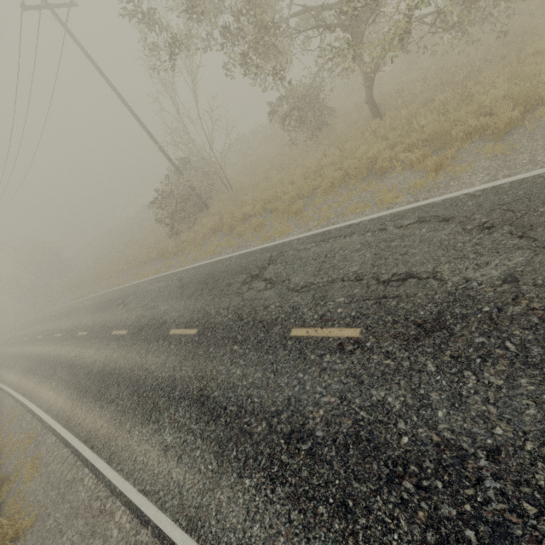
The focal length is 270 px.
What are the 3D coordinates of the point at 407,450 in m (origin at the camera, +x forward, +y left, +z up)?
(3.28, -1.62, -2.13)

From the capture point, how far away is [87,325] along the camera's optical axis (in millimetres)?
15375

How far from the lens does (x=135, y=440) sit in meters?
6.32

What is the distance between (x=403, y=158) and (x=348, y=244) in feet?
11.7

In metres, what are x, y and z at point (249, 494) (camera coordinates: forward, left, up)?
(4.02, 0.33, -3.27)

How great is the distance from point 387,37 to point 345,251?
5.80m

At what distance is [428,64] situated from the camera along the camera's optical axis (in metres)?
12.9

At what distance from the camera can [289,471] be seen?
391cm

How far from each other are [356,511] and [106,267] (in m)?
28.5

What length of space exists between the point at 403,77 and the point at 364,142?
5.69 metres

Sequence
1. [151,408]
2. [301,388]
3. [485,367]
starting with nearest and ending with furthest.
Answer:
[485,367] → [301,388] → [151,408]

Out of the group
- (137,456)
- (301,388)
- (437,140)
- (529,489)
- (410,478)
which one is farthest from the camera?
(437,140)

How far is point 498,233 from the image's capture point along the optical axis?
15.1 feet

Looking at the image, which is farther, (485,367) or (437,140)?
(437,140)

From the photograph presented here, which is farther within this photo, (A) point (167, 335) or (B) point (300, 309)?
(A) point (167, 335)

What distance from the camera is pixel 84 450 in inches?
288

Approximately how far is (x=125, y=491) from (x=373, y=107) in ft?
48.3

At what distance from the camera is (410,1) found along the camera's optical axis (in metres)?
6.30

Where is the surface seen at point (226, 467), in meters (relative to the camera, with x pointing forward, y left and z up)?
(4.52, 0.77, -3.24)

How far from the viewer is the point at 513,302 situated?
3701 mm

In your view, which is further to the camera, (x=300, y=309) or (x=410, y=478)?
(x=300, y=309)

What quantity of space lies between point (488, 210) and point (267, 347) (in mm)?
5009

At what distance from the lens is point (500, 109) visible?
7.17 meters
